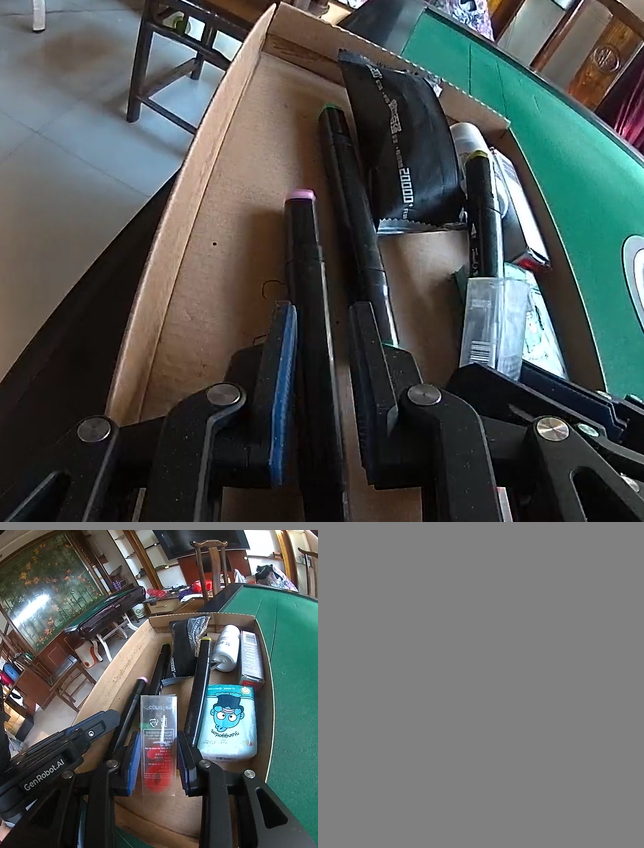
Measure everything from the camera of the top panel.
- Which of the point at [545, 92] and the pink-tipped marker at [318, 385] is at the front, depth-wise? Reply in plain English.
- It's the pink-tipped marker at [318, 385].
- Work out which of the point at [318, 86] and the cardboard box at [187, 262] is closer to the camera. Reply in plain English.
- The cardboard box at [187, 262], I think.
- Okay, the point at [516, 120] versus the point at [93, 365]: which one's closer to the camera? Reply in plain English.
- The point at [93, 365] is closer to the camera.
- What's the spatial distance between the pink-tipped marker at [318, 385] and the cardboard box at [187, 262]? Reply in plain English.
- Estimated: 7.1 centimetres.
